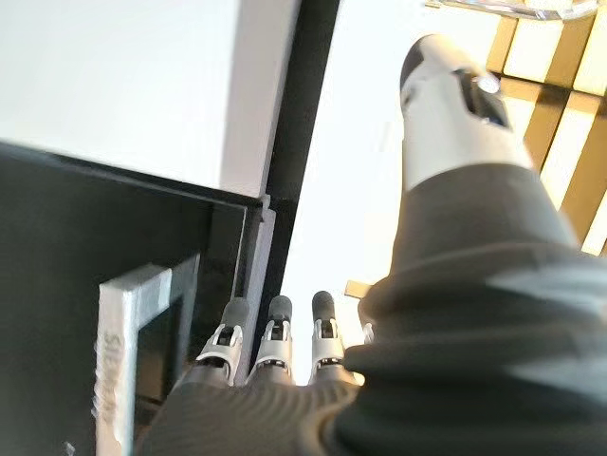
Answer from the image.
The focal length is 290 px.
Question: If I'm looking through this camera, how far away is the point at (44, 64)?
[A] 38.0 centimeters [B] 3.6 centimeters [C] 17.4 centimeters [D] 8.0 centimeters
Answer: C

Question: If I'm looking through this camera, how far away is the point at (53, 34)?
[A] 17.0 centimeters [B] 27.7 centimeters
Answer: A

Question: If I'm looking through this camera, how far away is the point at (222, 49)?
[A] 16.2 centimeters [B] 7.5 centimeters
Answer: A

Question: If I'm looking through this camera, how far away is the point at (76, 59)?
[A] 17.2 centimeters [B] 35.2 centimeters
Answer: A

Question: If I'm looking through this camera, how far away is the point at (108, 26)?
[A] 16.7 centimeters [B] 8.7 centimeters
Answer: A

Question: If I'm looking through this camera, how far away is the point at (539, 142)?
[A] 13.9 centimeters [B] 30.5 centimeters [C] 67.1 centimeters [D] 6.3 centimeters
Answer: C

